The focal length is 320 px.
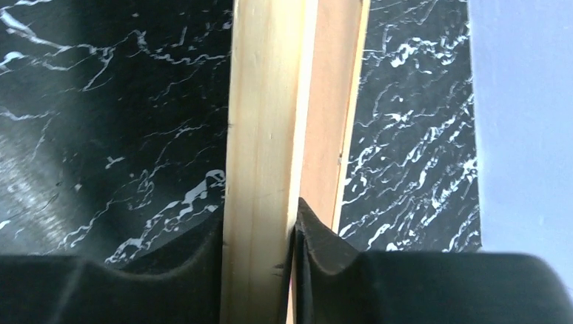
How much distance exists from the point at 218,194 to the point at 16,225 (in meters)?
0.17

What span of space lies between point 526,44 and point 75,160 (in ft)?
2.04

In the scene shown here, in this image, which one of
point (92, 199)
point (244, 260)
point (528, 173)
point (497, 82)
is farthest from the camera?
point (528, 173)

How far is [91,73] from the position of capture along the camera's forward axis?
252mm

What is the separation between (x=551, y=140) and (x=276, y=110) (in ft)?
2.11

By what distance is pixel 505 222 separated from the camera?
2.312 ft

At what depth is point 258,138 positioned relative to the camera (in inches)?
3.68

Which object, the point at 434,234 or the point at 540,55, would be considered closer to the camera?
the point at 540,55

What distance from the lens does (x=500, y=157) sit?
0.63 metres

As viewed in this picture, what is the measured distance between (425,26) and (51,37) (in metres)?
0.46

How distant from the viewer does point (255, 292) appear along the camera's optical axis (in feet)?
0.33

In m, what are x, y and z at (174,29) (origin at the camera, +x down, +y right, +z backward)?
(-0.117, -0.099, -0.280)

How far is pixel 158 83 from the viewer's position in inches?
11.12

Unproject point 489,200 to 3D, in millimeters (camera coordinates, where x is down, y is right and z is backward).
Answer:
(85, 441, -703)

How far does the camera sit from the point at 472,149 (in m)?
0.64

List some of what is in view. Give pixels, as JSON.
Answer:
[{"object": "brown board", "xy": [330, 118]}]

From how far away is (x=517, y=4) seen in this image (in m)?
0.48

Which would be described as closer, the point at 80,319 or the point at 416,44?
the point at 80,319
